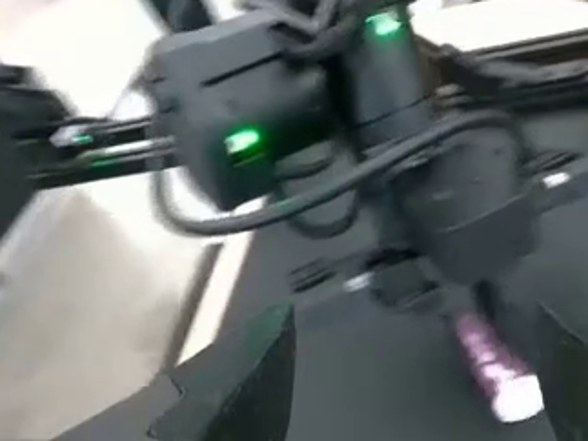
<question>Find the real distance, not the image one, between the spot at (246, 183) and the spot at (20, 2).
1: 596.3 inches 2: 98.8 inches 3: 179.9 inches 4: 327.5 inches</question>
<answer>3</answer>
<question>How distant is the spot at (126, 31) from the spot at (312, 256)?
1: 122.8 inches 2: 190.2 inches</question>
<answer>1</answer>
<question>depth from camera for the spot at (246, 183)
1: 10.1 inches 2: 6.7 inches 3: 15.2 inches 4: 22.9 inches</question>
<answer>1</answer>
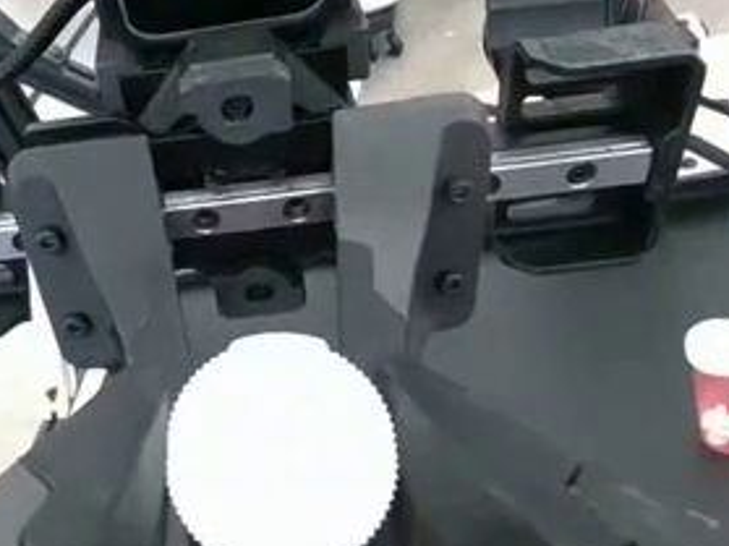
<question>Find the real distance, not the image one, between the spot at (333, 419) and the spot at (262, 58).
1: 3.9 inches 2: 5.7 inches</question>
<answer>1</answer>
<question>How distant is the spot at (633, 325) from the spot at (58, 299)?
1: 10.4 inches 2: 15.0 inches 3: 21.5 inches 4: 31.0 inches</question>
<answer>2</answer>
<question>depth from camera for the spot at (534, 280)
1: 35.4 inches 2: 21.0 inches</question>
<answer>2</answer>
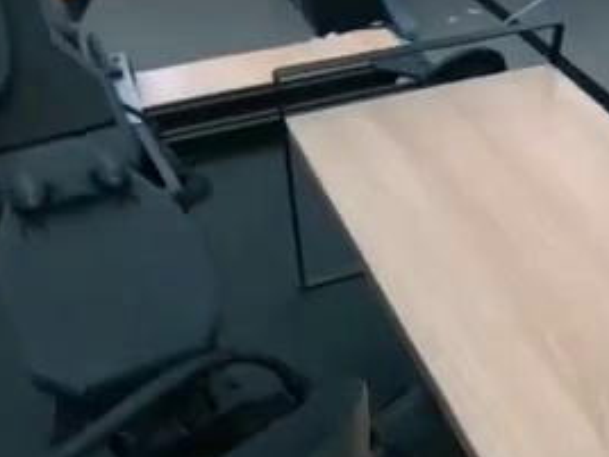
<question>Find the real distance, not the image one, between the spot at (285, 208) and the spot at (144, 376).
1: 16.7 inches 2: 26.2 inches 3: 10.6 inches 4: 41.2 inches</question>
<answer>1</answer>
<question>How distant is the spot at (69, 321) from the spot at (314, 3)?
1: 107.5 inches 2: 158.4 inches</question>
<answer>1</answer>
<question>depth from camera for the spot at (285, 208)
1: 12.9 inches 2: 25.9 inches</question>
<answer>2</answer>
